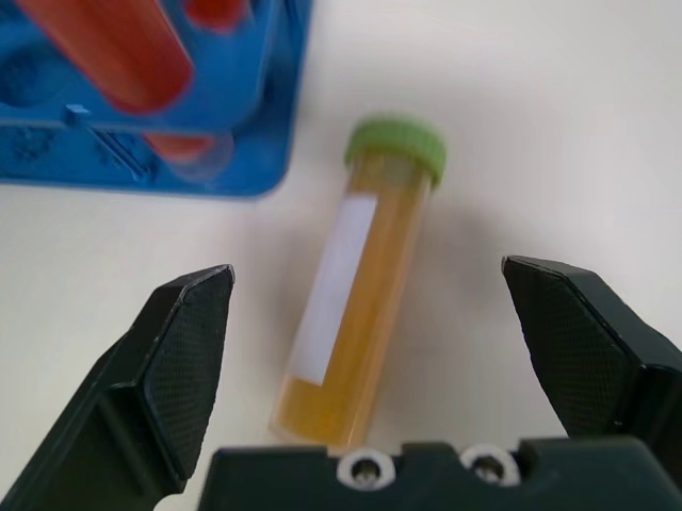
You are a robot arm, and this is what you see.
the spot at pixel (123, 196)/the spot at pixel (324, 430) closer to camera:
The spot at pixel (324, 430)
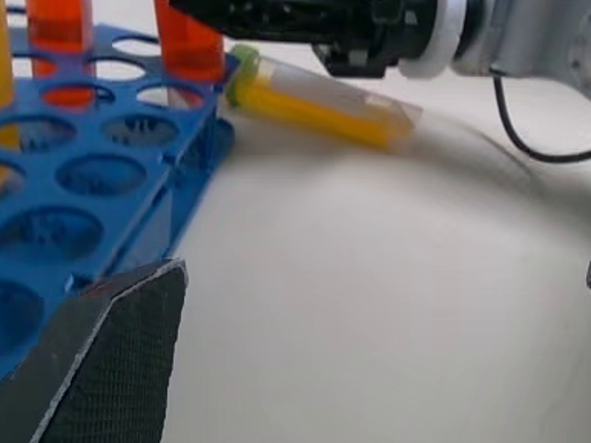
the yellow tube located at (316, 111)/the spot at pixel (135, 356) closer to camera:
The spot at pixel (135, 356)
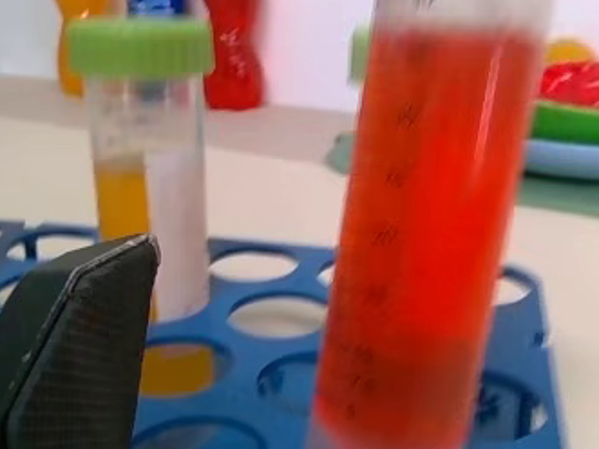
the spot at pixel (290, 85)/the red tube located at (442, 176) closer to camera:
The red tube located at (442, 176)
